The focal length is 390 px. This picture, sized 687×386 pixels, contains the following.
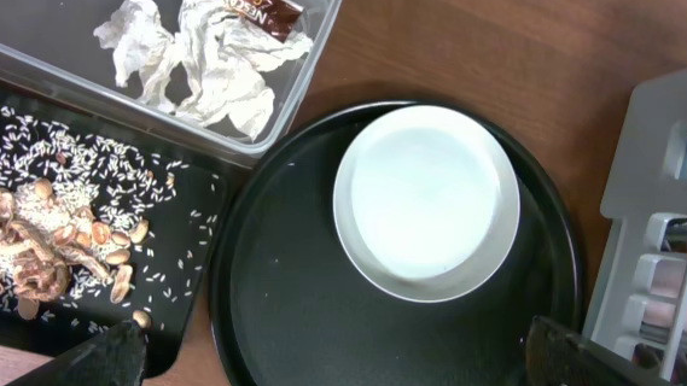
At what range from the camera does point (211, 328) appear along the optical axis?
1.093 feet

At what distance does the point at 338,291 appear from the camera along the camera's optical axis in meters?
0.371

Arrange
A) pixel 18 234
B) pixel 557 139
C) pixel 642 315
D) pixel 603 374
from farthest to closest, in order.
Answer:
pixel 557 139 → pixel 642 315 → pixel 18 234 → pixel 603 374

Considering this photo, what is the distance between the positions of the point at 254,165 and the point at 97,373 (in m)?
0.295

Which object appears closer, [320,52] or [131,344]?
[131,344]

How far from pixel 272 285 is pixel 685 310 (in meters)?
0.345

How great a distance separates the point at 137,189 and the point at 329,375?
0.800 ft

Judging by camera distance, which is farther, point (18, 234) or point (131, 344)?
point (18, 234)

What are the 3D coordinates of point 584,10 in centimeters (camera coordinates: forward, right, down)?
(45.3, 27.7, -21.0)

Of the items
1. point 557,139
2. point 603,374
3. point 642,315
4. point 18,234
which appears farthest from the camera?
point 557,139

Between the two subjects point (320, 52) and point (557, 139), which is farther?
point (557, 139)

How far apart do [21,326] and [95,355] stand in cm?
33.6

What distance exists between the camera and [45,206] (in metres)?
0.327

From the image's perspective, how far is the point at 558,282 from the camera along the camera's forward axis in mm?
409

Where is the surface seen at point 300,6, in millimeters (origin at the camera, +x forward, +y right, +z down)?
(353, -39, -167)

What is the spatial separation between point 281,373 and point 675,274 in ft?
1.171

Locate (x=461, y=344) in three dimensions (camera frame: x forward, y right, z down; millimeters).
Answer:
(388, 118, 151)

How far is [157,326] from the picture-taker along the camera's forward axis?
34.0cm

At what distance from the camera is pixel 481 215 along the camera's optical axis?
400 mm

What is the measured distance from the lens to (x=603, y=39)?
45.4cm

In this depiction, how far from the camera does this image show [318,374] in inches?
14.21

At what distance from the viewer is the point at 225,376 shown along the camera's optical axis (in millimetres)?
349

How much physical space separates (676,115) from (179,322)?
50.2cm
